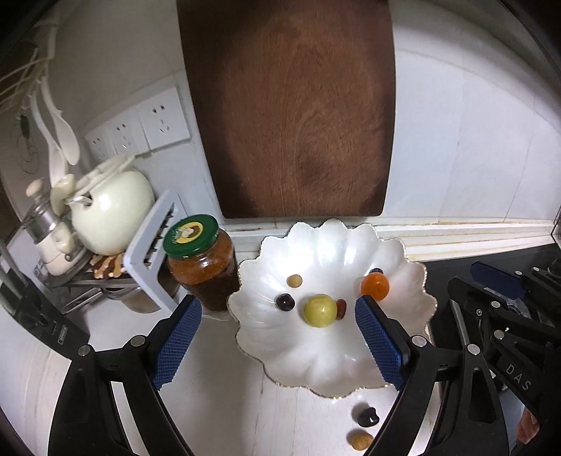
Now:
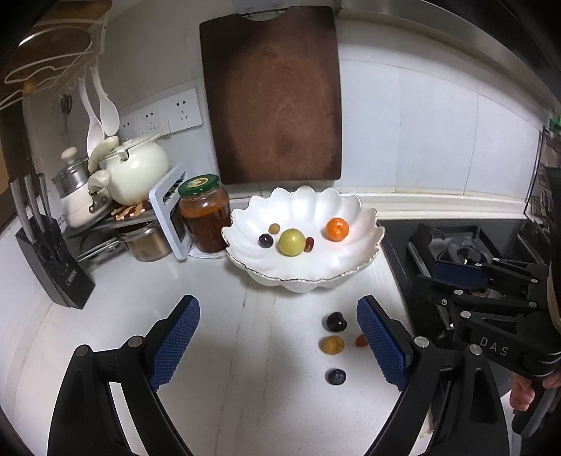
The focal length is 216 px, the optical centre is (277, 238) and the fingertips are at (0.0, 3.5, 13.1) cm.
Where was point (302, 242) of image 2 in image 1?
[332, 311]
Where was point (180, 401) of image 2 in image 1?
out of view
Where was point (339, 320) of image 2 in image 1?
[372, 416]
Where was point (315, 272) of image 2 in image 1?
[347, 350]
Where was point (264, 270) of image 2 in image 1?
[284, 351]
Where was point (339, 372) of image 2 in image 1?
out of view
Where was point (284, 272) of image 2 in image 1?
[310, 351]
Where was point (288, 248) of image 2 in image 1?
[314, 319]
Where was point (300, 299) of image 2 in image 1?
[329, 397]
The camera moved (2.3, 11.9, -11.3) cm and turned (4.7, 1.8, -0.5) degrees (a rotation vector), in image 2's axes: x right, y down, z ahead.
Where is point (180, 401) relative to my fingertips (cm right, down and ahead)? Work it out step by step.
In image 1: out of view, so can't triangulate
Estimated depth ≈ 20.3 cm
Right of the camera ≈ -12.9 cm
Down from the camera ≈ 21.6 cm
From the fingertips = (right, down, depth) − fingertips = (-12.9, 21.6, 20.3) − (0.0, 3.5, 13.1) = (-12.9, 18.1, 7.2) cm
Would the fingertips close on that exact spot? no
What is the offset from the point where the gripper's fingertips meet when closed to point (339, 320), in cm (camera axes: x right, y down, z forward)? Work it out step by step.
In image 1: (372, 416)
Lens distortion: too large to triangulate
Estimated depth ≈ 26.6 cm
Right of the camera ≈ 8.3 cm
Down from the camera ≈ 11.0 cm
From the fingertips = (right, down, depth) − fingertips = (8.3, 11.0, 26.6) − (0.0, 3.5, 13.1) = (8.3, 7.5, 13.5) cm
Would the fingertips close on that exact spot? no
